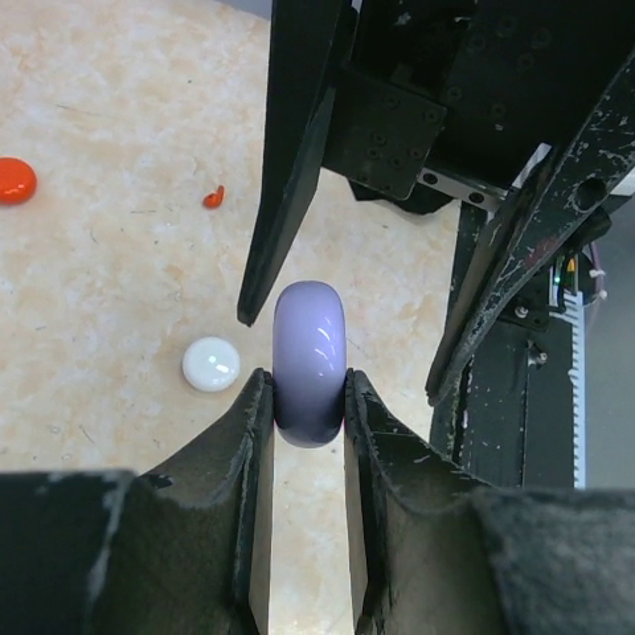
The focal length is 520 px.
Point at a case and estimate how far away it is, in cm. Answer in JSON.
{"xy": [310, 360], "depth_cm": 13.2}
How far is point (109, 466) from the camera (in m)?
0.41
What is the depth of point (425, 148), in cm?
18.4
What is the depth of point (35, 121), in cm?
54.0
